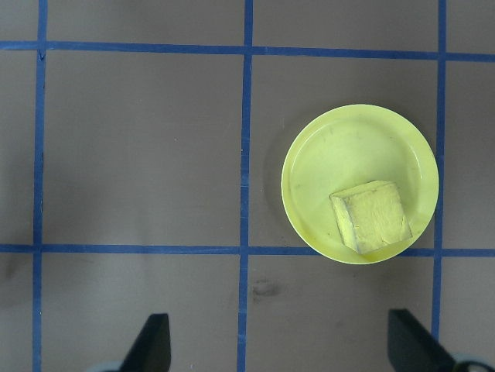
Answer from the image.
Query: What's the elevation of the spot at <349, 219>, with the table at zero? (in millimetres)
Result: 57 millimetres
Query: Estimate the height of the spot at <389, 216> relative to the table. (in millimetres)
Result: 61 millimetres
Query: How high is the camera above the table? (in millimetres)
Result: 426 millimetres
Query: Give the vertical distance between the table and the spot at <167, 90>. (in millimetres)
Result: 0 millimetres
